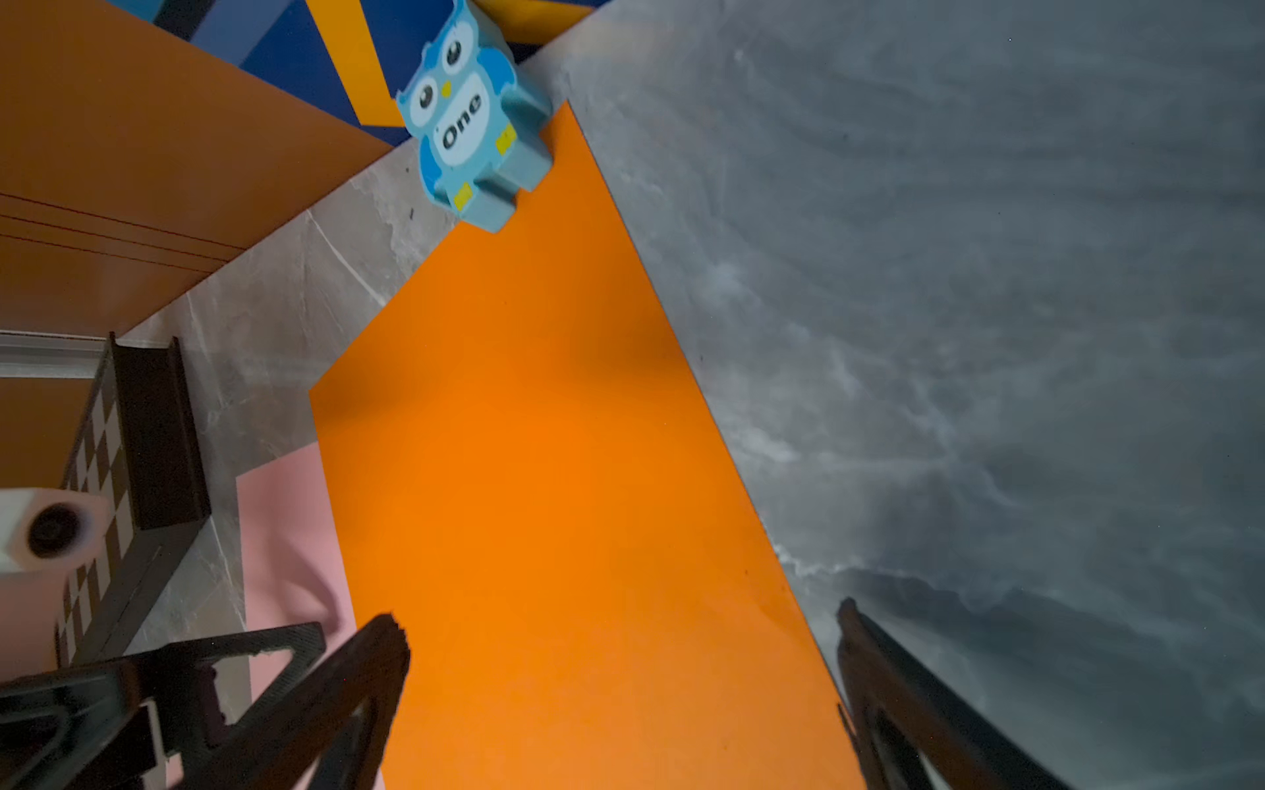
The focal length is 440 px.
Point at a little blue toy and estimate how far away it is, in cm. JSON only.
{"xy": [476, 113], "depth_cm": 15.8}
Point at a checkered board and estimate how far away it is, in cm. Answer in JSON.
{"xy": [99, 465], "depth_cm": 36.0}
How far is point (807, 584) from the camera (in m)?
0.114
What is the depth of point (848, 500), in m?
0.110
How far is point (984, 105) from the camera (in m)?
0.098
